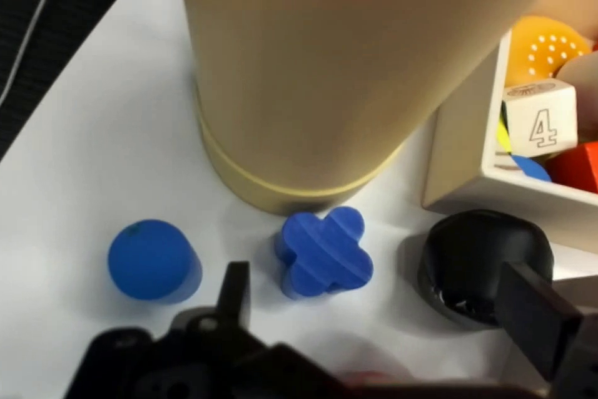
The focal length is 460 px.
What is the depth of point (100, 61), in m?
0.24
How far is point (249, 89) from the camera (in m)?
0.12
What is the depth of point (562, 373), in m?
0.09
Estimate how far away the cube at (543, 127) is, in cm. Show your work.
Actual size ≈ 3.7 cm
Edge pixels: (536, 81), (548, 154)
Size in pixels = √((548 - 536)² + (154 - 81)²) = 74 px
Depth = focal length · actual size / size in pixels = 460 · 3.7 / 74 = 23.0 cm
